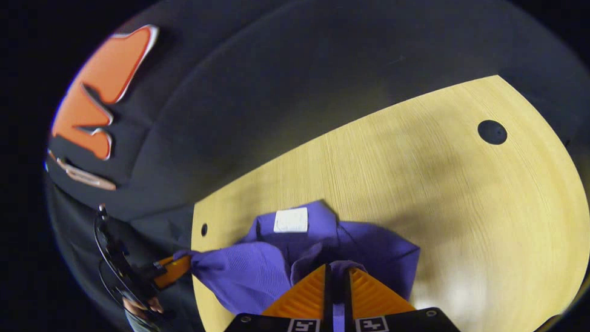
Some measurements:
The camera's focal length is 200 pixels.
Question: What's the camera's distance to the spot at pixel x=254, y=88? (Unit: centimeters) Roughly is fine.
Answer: I'd estimate 27 cm.

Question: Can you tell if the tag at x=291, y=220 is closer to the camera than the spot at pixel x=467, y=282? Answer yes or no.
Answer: No.

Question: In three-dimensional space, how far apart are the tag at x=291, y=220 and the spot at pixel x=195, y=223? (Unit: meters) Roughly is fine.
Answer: I get 0.52 m.

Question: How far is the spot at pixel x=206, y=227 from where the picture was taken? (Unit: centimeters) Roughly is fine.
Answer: Around 61 cm.

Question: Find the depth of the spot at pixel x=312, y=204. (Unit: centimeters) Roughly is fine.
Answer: Estimated at 35 cm.

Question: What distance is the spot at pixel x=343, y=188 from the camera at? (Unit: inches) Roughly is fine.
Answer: About 14 in.

